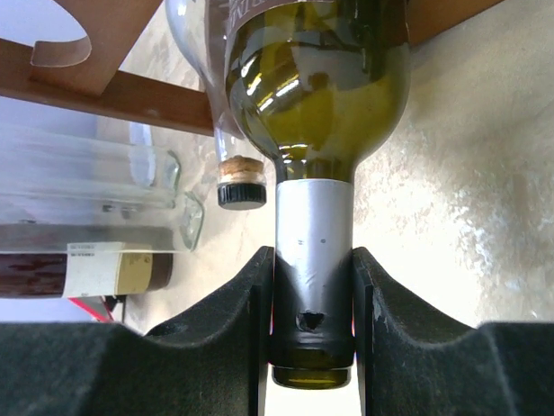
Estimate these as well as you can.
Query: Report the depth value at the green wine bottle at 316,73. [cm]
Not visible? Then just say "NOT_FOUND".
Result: 12.7
